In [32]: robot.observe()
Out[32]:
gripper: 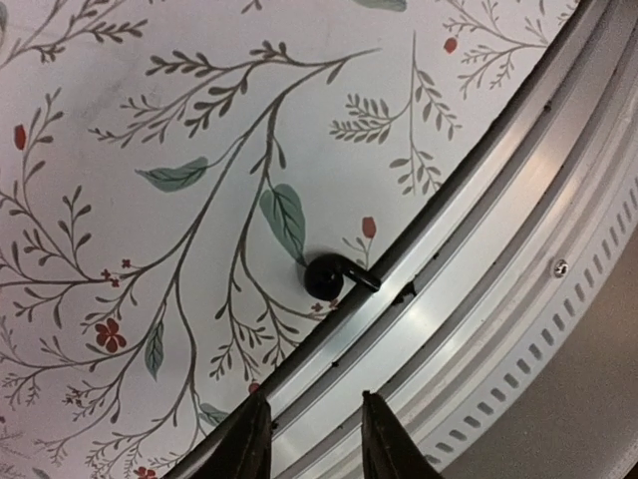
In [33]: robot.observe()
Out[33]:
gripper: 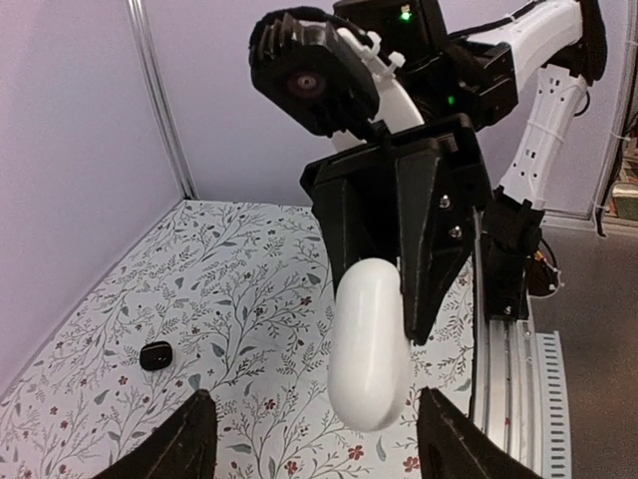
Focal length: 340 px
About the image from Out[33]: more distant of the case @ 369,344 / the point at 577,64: The point at 577,64
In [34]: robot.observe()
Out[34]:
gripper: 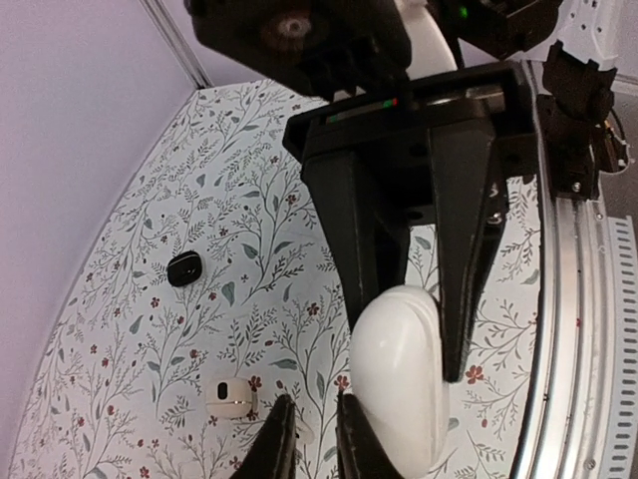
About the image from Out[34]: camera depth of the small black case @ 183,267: 428 mm
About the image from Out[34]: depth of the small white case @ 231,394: 318 mm
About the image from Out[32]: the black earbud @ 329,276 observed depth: 129 mm
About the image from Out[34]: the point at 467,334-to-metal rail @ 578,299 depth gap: 185 mm
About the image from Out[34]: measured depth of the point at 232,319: 392 mm
